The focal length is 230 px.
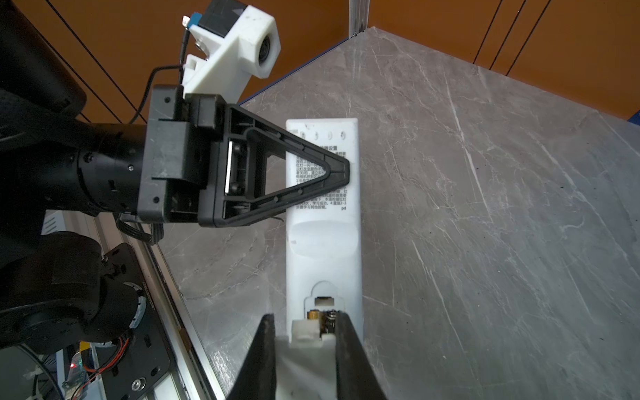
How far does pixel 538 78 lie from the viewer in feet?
1.580

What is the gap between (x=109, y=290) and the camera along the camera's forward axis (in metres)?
0.260

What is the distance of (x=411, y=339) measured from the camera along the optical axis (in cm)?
27.2

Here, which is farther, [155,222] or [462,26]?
[462,26]

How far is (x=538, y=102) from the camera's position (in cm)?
44.7

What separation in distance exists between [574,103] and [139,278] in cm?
77.8

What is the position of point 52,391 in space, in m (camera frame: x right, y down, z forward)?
(-0.309, 0.207, 0.265)

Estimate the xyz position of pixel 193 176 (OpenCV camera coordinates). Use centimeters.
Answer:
(-6.4, -1.1, 11.4)

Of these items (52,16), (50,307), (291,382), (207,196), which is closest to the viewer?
(291,382)

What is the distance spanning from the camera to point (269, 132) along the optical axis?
14.2 cm

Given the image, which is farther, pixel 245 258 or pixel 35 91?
pixel 245 258

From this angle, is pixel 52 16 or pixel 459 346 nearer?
pixel 459 346

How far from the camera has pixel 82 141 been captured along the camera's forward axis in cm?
12.5

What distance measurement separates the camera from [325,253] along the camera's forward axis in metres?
0.147

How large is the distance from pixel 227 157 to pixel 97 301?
23.2 centimetres

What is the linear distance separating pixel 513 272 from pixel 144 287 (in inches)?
19.04

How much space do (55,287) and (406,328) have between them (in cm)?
34.5

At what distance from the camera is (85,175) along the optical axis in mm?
125

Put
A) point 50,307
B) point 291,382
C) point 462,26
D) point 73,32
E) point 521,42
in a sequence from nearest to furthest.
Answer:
point 291,382, point 50,307, point 73,32, point 521,42, point 462,26

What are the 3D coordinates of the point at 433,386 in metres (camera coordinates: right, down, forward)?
(0.115, 0.178, 0.250)

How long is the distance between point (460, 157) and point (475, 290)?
0.666 feet

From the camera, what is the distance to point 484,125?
1.410 ft

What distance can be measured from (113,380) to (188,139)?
0.316 meters
